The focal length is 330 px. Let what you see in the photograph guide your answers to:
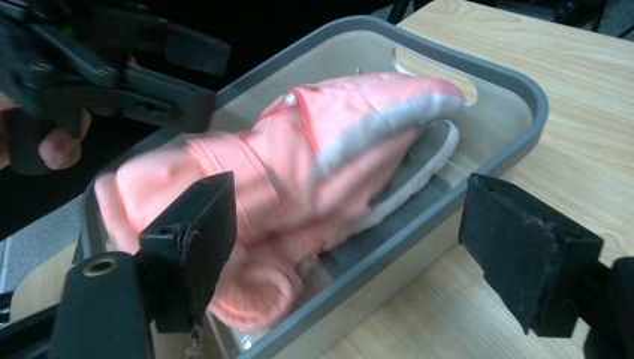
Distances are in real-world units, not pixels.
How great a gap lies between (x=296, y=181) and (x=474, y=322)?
13.8cm

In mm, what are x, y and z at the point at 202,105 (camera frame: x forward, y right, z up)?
(156, -55, 35)

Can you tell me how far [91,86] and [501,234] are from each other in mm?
162

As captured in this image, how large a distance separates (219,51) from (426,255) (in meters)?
0.195

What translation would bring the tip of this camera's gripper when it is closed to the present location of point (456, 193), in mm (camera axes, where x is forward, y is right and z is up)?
(40, 57, 0)

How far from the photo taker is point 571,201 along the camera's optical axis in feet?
0.728

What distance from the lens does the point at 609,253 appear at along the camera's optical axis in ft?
0.646

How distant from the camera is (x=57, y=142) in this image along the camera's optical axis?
0.181 meters

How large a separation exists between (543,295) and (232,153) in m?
0.140

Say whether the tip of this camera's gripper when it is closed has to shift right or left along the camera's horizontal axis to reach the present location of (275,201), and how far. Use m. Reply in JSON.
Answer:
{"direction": "left", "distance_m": 0.030}

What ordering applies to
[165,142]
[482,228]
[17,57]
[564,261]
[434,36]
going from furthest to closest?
[434,36], [165,142], [17,57], [482,228], [564,261]

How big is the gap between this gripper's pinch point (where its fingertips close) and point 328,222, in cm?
8.0

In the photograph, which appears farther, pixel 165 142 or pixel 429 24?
pixel 429 24

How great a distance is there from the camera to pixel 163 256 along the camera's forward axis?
6.4 cm

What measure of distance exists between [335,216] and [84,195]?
182 mm

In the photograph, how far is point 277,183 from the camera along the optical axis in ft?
0.553

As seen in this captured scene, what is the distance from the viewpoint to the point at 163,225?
2.66 inches

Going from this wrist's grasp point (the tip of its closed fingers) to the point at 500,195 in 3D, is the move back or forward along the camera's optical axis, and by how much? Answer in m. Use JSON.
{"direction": "back", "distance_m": 0.031}

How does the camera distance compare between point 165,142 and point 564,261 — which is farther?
point 165,142

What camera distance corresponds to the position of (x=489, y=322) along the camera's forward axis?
193mm

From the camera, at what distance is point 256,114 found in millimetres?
287

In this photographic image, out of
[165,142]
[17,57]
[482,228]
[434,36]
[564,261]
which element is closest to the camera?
[564,261]

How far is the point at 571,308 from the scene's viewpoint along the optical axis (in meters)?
0.067

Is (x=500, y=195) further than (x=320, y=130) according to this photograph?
No

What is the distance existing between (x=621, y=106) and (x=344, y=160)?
242 millimetres

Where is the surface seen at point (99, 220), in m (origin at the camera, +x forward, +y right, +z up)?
(0.225, -0.152, -0.029)

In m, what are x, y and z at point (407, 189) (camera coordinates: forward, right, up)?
(0.222, 0.062, -0.007)
